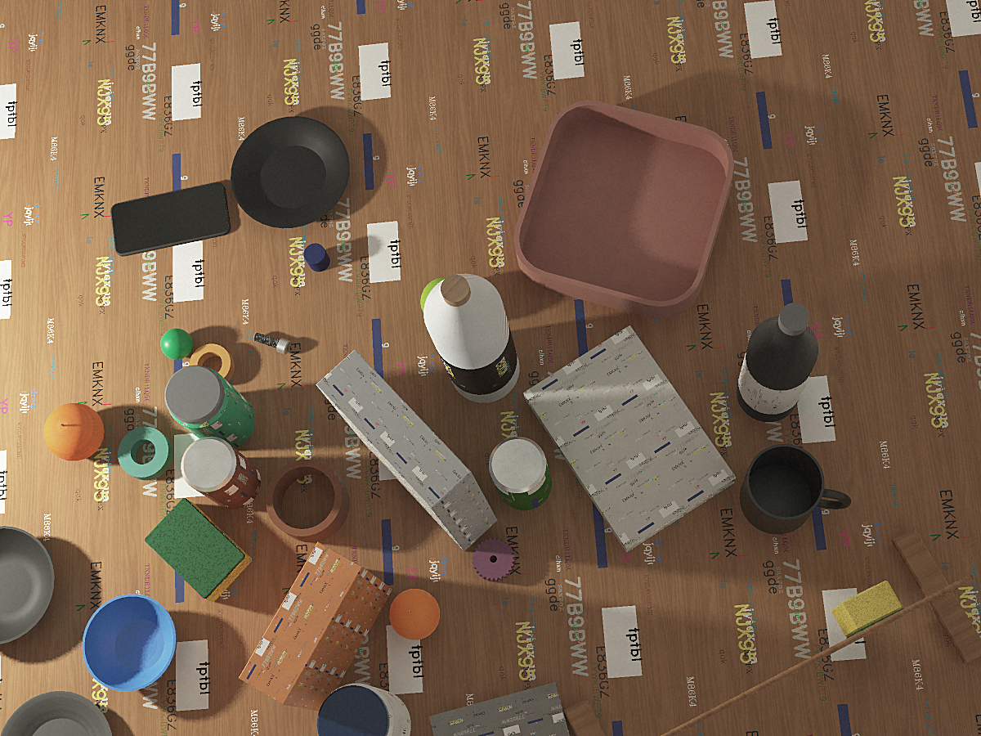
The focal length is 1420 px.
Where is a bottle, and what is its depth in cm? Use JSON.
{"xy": [777, 365], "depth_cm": 152.8}
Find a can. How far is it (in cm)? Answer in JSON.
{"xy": [520, 473], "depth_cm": 161.4}
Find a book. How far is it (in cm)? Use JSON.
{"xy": [629, 438], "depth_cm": 170.4}
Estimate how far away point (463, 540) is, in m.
1.67
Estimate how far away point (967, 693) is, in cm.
161.9
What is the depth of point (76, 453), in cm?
174.9
